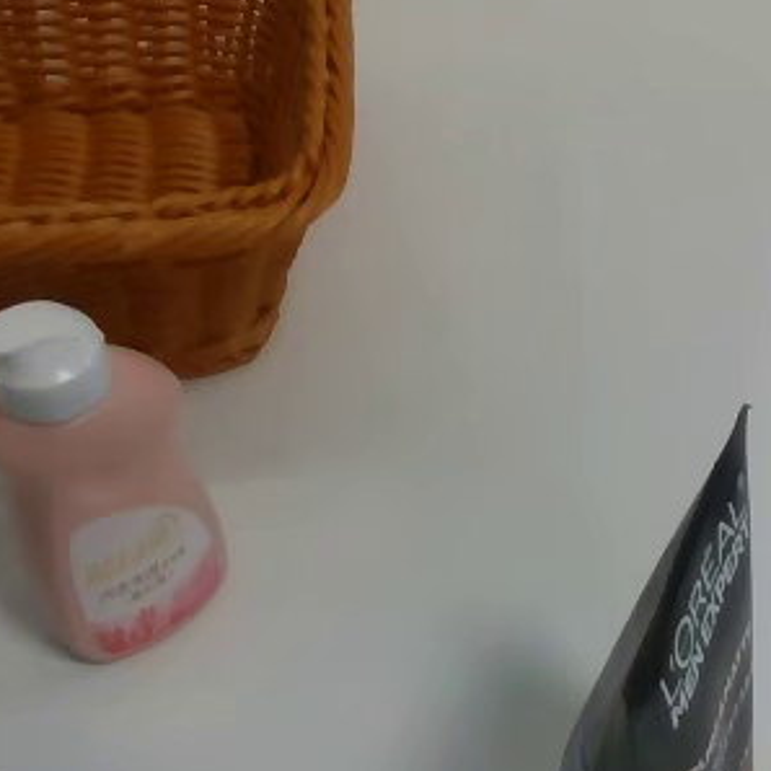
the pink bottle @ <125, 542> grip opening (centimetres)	4
